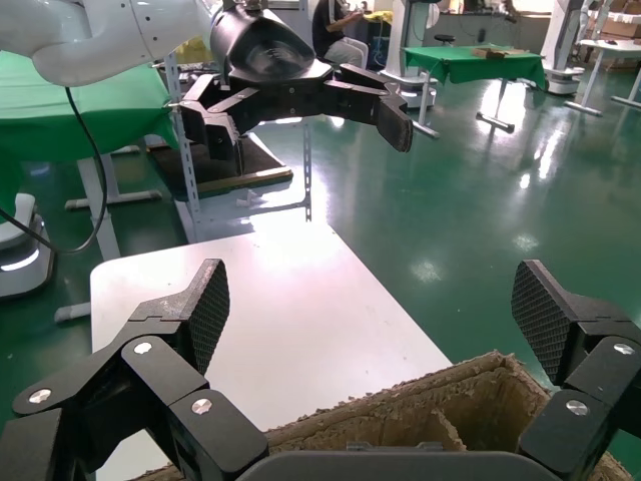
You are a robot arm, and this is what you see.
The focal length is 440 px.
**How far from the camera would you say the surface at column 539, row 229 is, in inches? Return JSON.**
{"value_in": 99}

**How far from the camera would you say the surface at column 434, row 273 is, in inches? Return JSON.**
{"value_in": 84}

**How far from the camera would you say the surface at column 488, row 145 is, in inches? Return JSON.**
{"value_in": 144}

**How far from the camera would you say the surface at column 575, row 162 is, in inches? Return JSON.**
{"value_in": 134}

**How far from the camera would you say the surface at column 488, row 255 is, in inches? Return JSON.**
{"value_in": 90}

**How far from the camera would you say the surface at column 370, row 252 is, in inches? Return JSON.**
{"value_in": 91}

